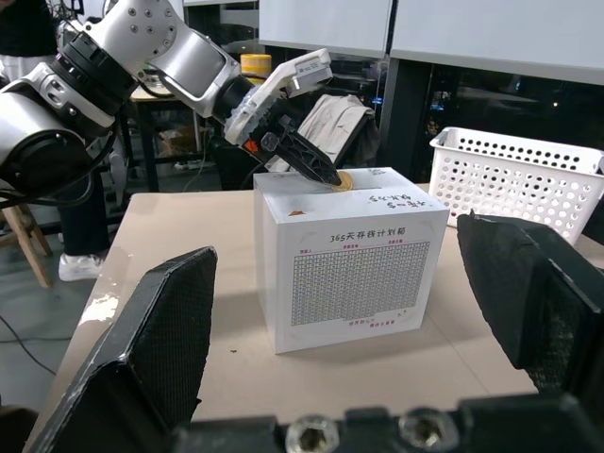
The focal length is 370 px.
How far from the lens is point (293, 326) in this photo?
0.35 metres

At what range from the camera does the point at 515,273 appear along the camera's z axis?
2.90 inches

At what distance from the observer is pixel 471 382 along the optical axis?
0.37 meters

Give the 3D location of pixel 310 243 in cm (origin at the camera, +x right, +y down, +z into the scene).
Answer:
(1.3, 1.5, 31.8)

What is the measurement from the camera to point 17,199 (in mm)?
293

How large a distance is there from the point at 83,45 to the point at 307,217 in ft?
0.72

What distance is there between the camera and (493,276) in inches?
3.24

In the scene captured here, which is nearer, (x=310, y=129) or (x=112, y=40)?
(x=112, y=40)

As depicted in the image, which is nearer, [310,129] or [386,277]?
[386,277]

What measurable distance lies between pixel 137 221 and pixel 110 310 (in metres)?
0.21

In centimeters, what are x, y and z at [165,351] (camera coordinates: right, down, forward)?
(-2.4, 2.3, 6.9)

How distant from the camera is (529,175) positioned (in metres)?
0.52

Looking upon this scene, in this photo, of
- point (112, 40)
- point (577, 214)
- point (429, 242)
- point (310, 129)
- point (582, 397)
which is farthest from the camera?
point (310, 129)

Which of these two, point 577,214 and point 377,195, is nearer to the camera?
point 377,195

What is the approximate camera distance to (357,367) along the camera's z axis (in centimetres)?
36.9

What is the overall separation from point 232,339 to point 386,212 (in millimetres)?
202

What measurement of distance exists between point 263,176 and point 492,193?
1.199 ft

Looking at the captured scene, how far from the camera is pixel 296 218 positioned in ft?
1.03

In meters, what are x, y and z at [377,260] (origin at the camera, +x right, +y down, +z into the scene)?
(0.076, 0.032, 0.343)

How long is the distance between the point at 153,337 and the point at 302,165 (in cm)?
30.1

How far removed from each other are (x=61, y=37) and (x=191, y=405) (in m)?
0.32

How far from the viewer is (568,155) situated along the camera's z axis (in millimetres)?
621

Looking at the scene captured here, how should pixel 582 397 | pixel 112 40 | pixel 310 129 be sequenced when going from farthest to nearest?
pixel 310 129
pixel 112 40
pixel 582 397
